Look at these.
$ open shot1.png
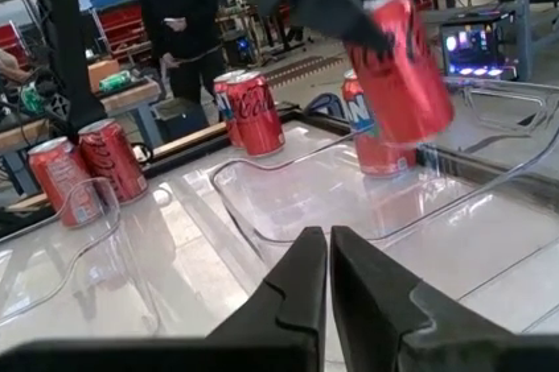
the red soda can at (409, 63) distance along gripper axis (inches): 10.2
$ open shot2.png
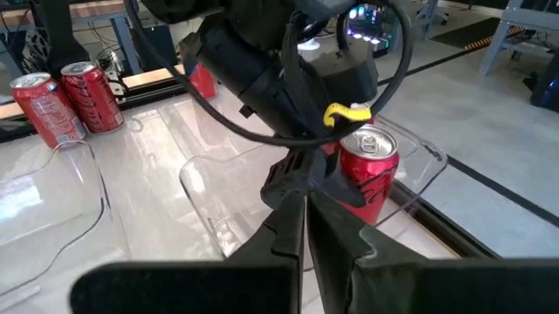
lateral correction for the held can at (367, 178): right
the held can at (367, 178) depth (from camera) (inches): 11.0
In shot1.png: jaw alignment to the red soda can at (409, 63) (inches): right: 3.4; up: 0.8
